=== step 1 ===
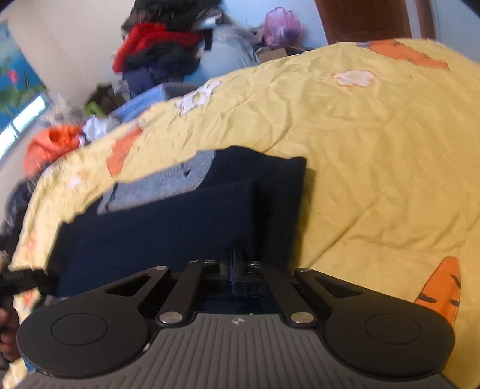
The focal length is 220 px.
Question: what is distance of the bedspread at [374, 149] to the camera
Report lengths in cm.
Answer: 17cm

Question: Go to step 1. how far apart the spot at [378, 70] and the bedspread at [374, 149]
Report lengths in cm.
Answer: 18cm

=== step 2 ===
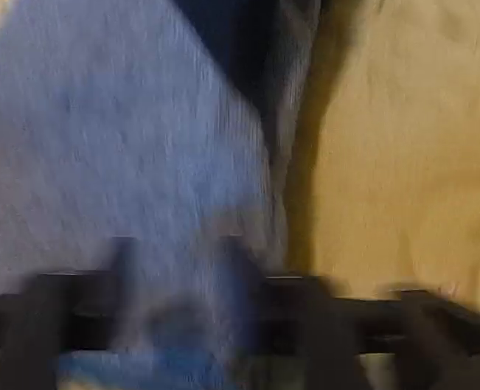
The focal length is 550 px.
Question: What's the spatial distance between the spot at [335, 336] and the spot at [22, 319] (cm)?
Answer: 5cm

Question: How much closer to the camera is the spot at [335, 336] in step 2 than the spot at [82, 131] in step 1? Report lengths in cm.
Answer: 58cm

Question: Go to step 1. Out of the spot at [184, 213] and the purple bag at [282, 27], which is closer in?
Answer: The spot at [184, 213]

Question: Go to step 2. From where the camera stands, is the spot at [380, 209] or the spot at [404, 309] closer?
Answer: The spot at [404, 309]

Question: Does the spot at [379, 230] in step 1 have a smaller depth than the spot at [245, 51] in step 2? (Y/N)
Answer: Y

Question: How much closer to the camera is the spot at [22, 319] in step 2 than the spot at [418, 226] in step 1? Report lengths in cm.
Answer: 4cm

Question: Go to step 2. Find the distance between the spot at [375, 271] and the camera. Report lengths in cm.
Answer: 16cm

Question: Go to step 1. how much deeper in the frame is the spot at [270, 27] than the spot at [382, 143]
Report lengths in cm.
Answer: 110cm

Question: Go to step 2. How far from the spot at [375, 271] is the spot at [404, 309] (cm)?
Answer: 8cm

